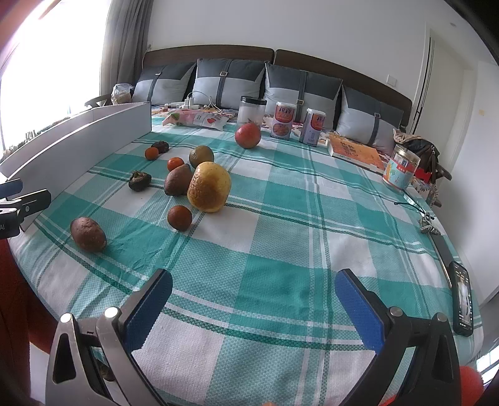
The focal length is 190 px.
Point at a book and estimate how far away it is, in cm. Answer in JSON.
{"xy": [356, 151], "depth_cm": 55.9}
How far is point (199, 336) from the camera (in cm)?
13.8
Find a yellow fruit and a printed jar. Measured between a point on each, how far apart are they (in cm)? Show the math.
Yellow fruit: at (209, 186), depth ≈ 22.5 cm
Printed jar: at (402, 170), depth ≈ 40.6 cm
Gap across the image ≈ 47.8 cm
Depth gap = 40.6 - 22.5 = 18.1 cm
Total distance = √(gap across the image² + depth gap²) = √(47.8² + 18.1²) = 51.1 cm
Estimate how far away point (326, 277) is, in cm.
20.6
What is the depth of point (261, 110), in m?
0.542
